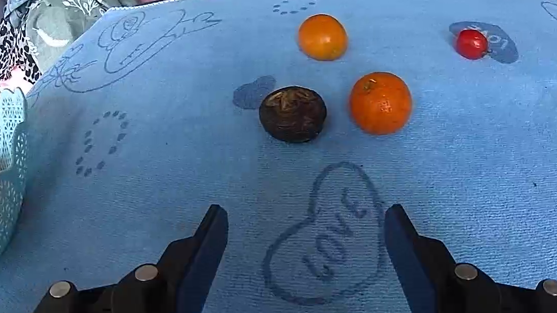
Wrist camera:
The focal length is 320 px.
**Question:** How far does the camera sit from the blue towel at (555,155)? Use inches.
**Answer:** 6.2 inches

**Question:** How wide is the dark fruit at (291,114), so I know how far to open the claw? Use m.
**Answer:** 0.040 meters

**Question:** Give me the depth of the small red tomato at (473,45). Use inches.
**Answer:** 8.6 inches

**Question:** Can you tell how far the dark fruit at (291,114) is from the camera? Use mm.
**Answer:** 183 millimeters

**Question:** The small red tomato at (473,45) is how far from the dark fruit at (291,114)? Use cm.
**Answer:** 15.7 centimeters

